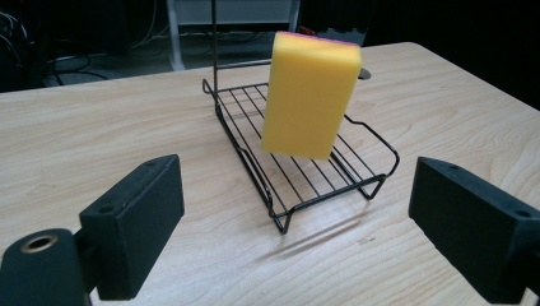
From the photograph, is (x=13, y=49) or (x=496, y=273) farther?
(x=13, y=49)

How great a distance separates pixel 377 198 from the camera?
11.85 inches

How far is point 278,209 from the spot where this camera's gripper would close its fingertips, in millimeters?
169

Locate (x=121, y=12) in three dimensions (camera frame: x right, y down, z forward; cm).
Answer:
(-70.3, -66.7, 129.6)

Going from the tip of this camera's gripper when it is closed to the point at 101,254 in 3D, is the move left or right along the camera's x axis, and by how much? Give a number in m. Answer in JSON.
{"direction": "left", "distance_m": 0.048}

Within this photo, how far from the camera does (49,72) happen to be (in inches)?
57.67

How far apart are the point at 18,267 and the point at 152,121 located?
12.30 inches

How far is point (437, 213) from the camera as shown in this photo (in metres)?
0.083

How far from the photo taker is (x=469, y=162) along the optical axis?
363mm

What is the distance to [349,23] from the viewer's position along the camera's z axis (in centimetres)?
215.9

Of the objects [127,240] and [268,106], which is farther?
[268,106]

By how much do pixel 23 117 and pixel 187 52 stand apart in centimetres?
158.7

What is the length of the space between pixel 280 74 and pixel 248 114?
16.7cm

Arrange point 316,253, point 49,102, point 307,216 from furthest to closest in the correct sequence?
point 49,102 → point 307,216 → point 316,253

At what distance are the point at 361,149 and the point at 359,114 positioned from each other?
78mm

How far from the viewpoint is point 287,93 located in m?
0.227

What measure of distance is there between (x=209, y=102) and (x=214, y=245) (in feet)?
0.690

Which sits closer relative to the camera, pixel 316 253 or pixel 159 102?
pixel 316 253

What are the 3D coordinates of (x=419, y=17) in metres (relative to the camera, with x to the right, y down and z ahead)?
(0.502, -0.458, 0.922)

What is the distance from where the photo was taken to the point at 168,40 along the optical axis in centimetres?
186.7

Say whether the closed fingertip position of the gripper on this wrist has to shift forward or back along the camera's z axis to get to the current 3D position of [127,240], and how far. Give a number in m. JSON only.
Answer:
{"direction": "back", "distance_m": 0.049}

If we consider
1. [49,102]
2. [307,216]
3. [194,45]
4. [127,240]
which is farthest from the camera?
[194,45]

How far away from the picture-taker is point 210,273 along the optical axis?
225 millimetres

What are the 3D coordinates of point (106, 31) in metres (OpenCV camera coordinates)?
(-0.839, -0.624, 1.403)

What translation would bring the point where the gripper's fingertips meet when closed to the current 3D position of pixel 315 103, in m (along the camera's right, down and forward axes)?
(0.028, -0.049, 0.119)

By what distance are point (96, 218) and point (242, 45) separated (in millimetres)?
2060

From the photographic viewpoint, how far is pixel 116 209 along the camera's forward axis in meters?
0.062
